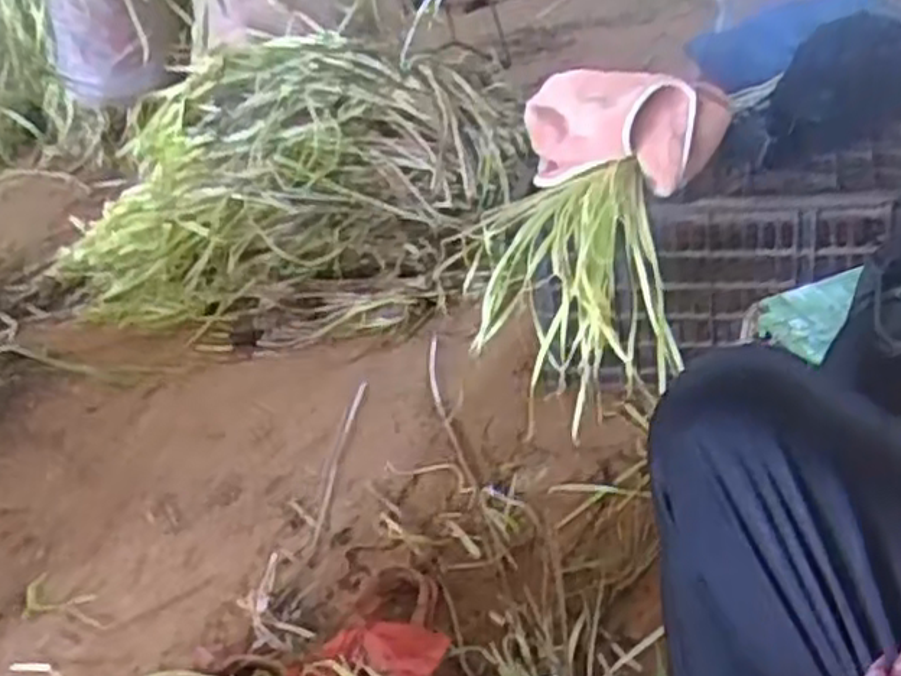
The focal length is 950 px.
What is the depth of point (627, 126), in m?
1.080
